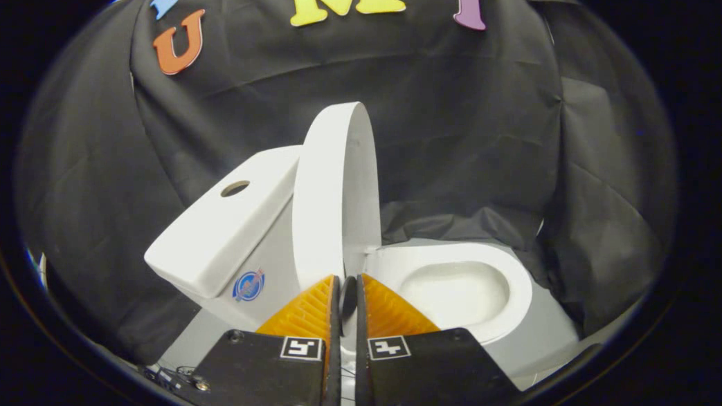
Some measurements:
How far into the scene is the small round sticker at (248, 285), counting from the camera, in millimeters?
From where the picture was taken, the small round sticker at (248, 285) is about 206 millimeters away.
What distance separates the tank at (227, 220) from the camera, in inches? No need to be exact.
The tank at (227, 220) is at a depth of 8 inches.
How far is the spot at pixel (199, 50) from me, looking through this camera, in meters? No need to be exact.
In camera coordinates, the spot at pixel (199, 50) has a depth of 0.51 meters.
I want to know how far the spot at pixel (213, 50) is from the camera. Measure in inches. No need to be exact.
Along the camera's viewing axis, the spot at pixel (213, 50) is 21 inches out.
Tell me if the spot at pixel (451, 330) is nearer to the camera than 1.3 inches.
No
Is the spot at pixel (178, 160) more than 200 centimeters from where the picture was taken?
No
